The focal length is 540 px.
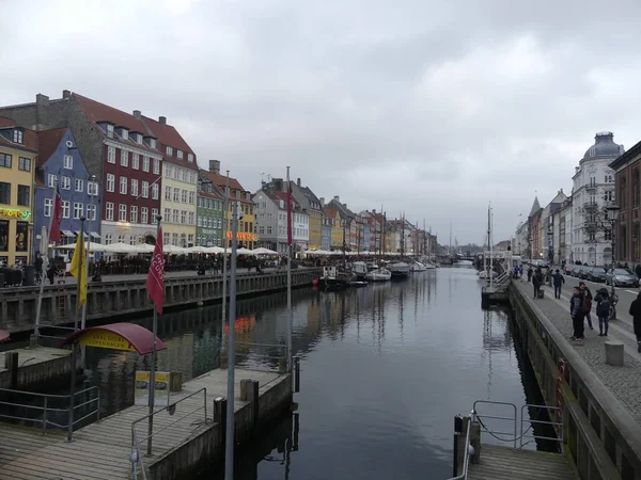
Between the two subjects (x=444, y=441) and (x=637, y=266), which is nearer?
(x=444, y=441)

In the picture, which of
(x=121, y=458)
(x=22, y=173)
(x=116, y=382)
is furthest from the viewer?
(x=22, y=173)

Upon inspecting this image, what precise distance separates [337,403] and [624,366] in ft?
33.3

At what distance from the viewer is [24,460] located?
11508mm

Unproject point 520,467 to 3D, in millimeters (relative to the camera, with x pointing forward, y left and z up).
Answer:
(11664, -4349, -4952)

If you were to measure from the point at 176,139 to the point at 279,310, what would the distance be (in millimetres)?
40240

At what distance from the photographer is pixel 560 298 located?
125 ft

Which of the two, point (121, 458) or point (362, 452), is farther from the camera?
point (362, 452)

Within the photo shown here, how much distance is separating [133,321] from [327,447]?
25734 mm

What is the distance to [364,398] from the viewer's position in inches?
854

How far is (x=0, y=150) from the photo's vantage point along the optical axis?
4541 centimetres

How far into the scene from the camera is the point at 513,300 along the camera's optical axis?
170 ft

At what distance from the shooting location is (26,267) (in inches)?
1323

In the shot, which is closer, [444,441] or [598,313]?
[444,441]

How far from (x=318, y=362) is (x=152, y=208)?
4860 cm

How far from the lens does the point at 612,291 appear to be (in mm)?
24875

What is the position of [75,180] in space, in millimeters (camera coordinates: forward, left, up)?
(55656, 25401, 6143)

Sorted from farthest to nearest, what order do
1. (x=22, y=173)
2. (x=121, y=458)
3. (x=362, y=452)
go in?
(x=22, y=173) > (x=362, y=452) > (x=121, y=458)

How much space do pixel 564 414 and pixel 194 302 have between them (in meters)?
38.5

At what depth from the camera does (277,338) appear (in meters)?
35.2

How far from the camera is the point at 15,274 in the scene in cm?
3322

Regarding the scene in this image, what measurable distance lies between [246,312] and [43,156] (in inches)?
1000

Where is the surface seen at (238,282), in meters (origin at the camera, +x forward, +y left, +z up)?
(58.12, 8.84, -4.57)
